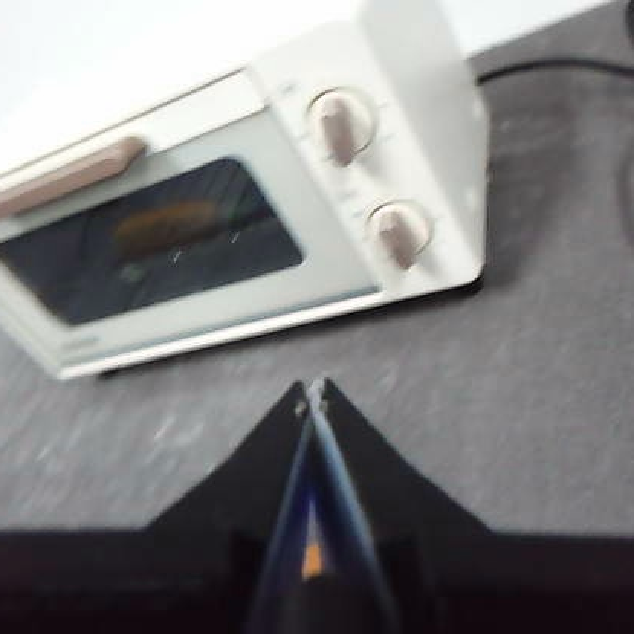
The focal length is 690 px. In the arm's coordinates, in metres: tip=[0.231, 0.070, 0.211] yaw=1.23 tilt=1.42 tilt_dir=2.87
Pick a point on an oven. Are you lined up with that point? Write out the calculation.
Oven: pixel (217, 207)
Spot straight below the gripper: below the image
Offset right in the image ≈ -0.090 m
Offset up in the image ≈ 0.274 m
Image right, in the arm's axes = (cos(yaw), sin(yaw)) = (cos(1.23), sin(1.23)) = (0.334, 0.942)
Image up, in the arm's axes = (-sin(yaw), cos(yaw)) = (-0.942, 0.334)
Move = offset right × image right + offset up × image up = -0.090 × (0.334, 0.942) + 0.274 × (-0.942, 0.334) = (-0.288, 0.007) m
New position = tip + move = (0.231, 0.070) + (-0.288, 0.007) = (-0.057, 0.077) m
Distance to move = √((-0.288)² + 0.007²) = 0.288 m
Lined up (within 0.02 m)? 0.288 ≥ 0.02, so no
